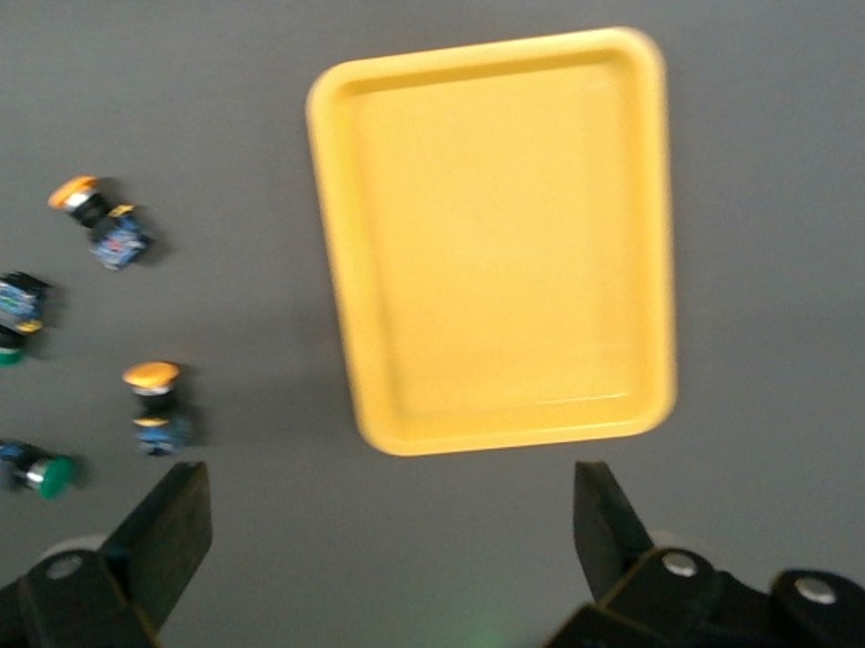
Q: From this photo, how wide is the yellow tray near (492, 174), in millimetres?
A: roughly 269 millimetres
Q: How far does the yellow tray near (492, 174) lie from the point of view of this shot, in millimetres?
A: roughly 510 millimetres
